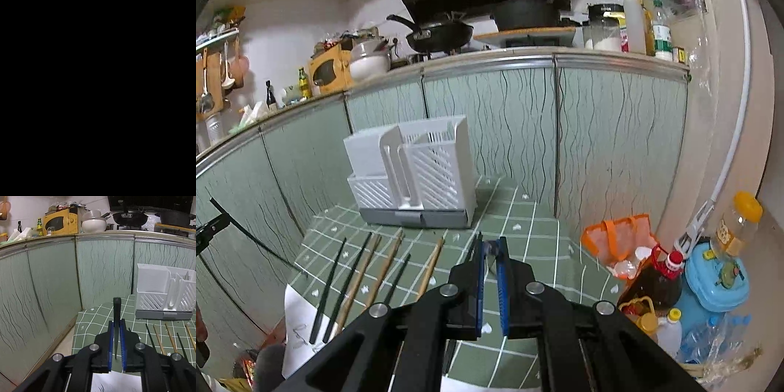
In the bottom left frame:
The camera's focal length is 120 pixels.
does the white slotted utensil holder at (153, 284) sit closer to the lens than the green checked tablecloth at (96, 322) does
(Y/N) Y
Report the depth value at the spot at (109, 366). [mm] I'd estimate 59 millimeters.
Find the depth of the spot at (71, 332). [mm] Maybe 957 millimeters.
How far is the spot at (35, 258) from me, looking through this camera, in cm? Maybe 56 centimeters.
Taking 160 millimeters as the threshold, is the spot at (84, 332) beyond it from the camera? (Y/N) Y
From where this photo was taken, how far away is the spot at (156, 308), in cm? About 37 centimeters.
